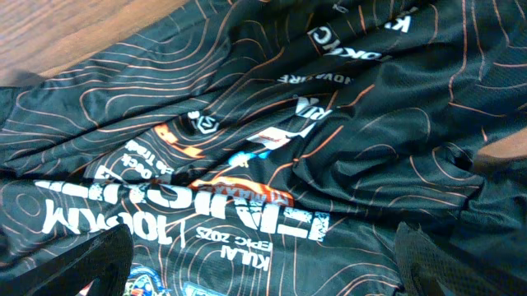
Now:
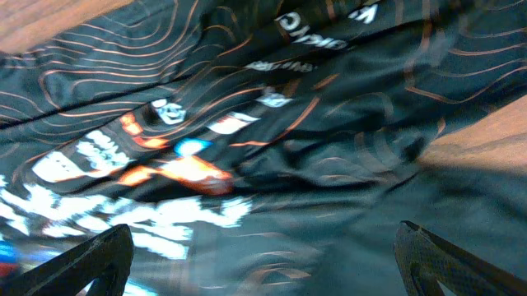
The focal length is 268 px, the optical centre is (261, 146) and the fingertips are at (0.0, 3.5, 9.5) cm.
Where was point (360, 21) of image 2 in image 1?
[393, 33]
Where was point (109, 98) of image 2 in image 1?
[144, 111]
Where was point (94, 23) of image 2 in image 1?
[128, 41]
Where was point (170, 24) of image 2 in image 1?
[201, 38]
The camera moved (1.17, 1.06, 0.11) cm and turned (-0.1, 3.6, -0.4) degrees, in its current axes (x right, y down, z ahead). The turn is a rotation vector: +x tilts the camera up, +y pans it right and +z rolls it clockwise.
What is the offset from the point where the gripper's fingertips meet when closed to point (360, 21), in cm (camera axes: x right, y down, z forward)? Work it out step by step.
Match in image 1: (393, 33)
Lens distortion: small
With the camera's turn undone = (393, 33) rotated by (0.1, -3.6, 0.4) degrees = (374, 36)
Disparity in y = 36 - 21 = 15 px
Pixels from centre = 36 - 146 = -110 px
Depth = (focal length * move down - pixels from centre * move ahead) / disparity = (268 * 1.06 - (-110) * 0.11) / 15 = (284.08 - (-12.1)) / 15 = 296.18 / 15 = 19.7 cm
Right of the camera ≈ 7.4 cm
Down from the camera ≈ -9.3 cm
From the fingertips = (right, down, depth) - fingertips = (7.4, -9.3, 19.7) - (0.0, 3.5, 9.5) = (7.4, -12.8, 10.2) cm
Between the fingers? no
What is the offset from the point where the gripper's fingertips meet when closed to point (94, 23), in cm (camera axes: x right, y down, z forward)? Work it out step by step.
Match in image 1: (128, 41)
Lens distortion: small, but the shift is too small to rely on once the turn is undone
Depth ≈ 23.2 cm
Right of the camera ≈ -14.6 cm
Down from the camera ≈ -10.8 cm
From the fingertips = (right, down, depth) - fingertips = (-14.6, -10.8, 23.2) - (0.0, 3.5, 9.5) = (-14.6, -14.3, 13.7) cm
Between the fingers? no
